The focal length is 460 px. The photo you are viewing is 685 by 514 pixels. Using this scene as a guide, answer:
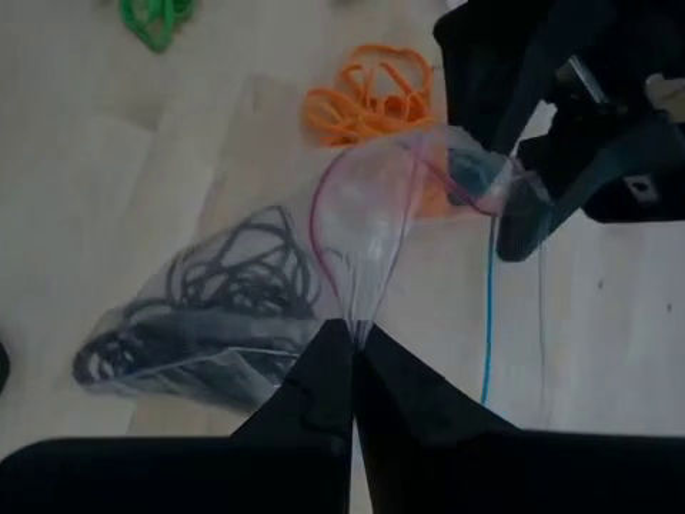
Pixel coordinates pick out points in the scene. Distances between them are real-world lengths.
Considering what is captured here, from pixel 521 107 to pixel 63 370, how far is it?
0.258m

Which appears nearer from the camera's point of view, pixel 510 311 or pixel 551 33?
pixel 551 33

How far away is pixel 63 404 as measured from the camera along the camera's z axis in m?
0.242

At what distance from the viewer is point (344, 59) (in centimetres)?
33.7

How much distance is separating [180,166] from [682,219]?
267 millimetres

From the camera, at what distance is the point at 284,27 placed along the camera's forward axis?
0.325 metres

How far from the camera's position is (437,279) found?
0.335m

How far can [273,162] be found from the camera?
307 mm

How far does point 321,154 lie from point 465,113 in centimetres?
15.9

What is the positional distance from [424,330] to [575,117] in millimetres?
168

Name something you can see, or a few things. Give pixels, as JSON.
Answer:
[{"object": "clear plastic zip bag", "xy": [267, 286]}]

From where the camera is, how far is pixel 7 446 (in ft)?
0.753

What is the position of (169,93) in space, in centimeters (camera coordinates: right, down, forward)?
(-11.2, -10.6, 29.0)

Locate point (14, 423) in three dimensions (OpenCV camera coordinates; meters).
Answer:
(-0.177, 0.090, 0.232)

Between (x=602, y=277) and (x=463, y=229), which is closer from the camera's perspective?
(x=463, y=229)

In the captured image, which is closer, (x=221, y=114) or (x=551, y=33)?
(x=551, y=33)

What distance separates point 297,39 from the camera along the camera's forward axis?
328mm

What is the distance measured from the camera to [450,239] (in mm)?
344
